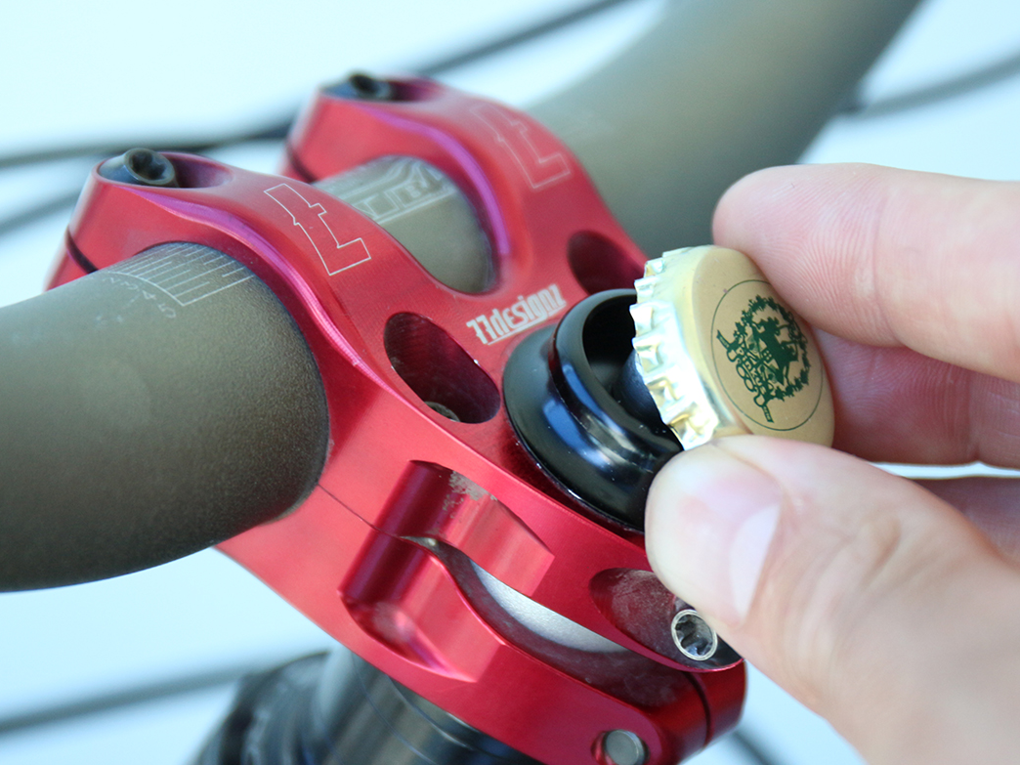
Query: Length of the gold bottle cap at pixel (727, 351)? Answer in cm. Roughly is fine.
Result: 3 cm
